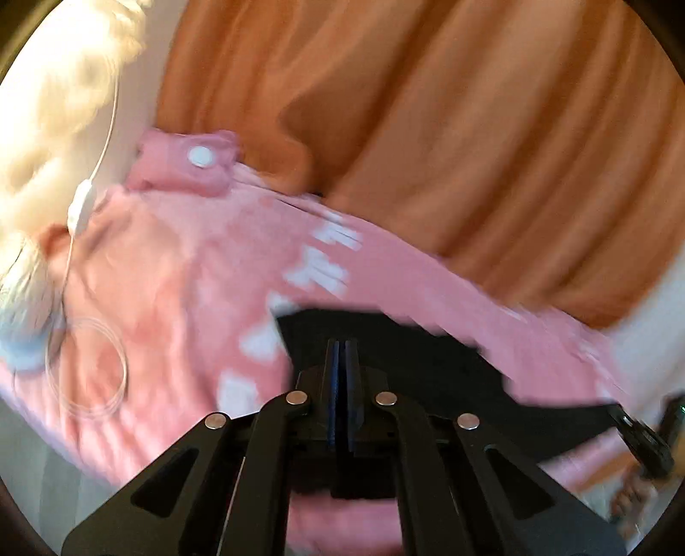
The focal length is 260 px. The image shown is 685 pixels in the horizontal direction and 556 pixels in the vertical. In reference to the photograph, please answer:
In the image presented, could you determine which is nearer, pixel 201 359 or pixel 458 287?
pixel 201 359

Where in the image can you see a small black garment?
(428, 377)

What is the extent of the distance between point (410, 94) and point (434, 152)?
0.136 meters

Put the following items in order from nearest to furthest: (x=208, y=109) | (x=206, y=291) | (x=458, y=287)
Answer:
(x=206, y=291) < (x=208, y=109) < (x=458, y=287)

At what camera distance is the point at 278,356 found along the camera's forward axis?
12.11 inches

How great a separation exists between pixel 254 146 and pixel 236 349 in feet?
1.427

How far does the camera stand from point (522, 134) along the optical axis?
39.5 centimetres

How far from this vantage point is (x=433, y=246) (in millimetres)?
624

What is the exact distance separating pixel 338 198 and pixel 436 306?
319mm

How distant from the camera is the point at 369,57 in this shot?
0.351 meters

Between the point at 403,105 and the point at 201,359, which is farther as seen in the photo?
the point at 403,105

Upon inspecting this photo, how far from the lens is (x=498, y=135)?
16.19 inches

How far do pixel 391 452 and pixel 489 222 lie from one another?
2.001 ft

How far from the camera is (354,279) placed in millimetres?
477

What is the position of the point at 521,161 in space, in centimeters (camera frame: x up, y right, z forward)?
(25.9, 39.1, 43.8)

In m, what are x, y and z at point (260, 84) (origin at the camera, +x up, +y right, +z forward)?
(0.395, -0.174, 0.400)

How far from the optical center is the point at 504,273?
0.609 metres

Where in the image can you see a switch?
(81,205)

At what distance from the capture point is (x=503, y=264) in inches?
23.56

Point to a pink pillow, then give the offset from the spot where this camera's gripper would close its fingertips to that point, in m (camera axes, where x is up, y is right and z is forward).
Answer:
(189,167), offset (0.261, -0.318, 0.295)
